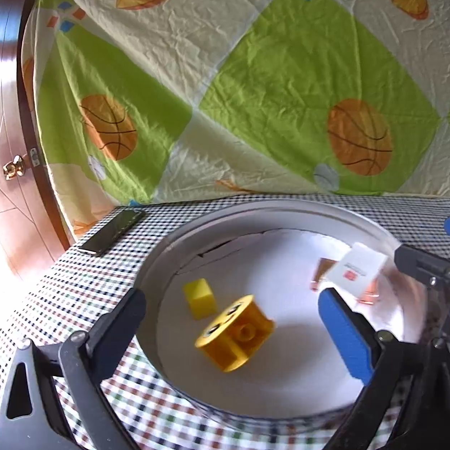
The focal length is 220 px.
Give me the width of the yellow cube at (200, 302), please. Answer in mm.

27 millimeters

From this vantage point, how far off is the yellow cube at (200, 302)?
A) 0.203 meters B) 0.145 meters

A

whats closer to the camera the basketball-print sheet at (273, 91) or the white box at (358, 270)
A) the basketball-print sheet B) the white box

B

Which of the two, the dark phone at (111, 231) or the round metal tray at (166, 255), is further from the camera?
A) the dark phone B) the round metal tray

A

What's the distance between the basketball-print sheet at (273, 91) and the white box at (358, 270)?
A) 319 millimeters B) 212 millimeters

A

